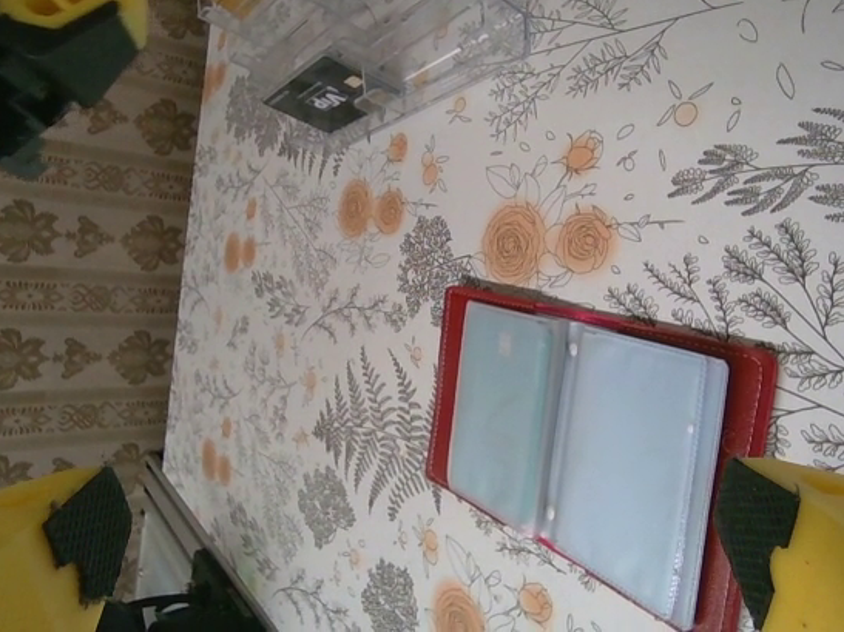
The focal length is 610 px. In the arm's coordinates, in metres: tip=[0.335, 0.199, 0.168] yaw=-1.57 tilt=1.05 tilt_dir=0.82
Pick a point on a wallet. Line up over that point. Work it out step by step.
Wallet: at (588, 427)
Where the gripper would land: (811, 427)
Error right in the picture ≈ -0.079 m
Error up in the picture ≈ -0.003 m
Picture right, in the arm's axes = (cos(yaw), sin(yaw)) = (cos(-1.57), sin(-1.57)) = (0.001, -1.000)
Picture up, in the arm's axes = (-sin(yaw), cos(yaw)) = (1.000, 0.001)
Move = error right × picture right + error up × picture up = -0.079 × (0.001, -1.000) + (-0.003) × (1.000, 0.001) = (-0.003, 0.079) m
Goal = tip + move = (0.335, 0.199) + (-0.003, 0.079) = (0.332, 0.278) m
Length of the move = √((-0.003)² + 0.079²) = 0.079 m
Lined up before the move (within 0.02 m)? 0.079 ≥ 0.02, so no
